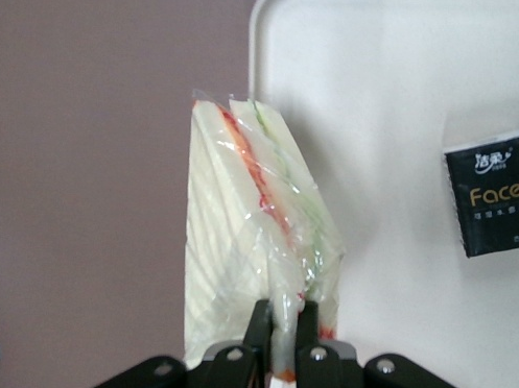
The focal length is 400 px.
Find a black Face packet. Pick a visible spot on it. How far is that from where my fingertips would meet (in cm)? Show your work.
Where the fingertips would meet: at (289, 320), depth ≈ 15.5 cm
Black Face packet: at (494, 173), depth ≈ 24.2 cm
Ahead = object depth - fingertip depth = 24.2 - 15.5 = 8.7 cm
Right of the fingertips ≈ 11.8 cm
Down from the fingertips ≈ -5.8 cm
Distance = √(ahead² + right² + down²) = √(8.7² + 11.8² + (-5.8)²) = 15.8 cm
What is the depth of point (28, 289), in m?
0.348
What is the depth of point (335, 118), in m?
0.276
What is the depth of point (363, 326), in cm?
30.5
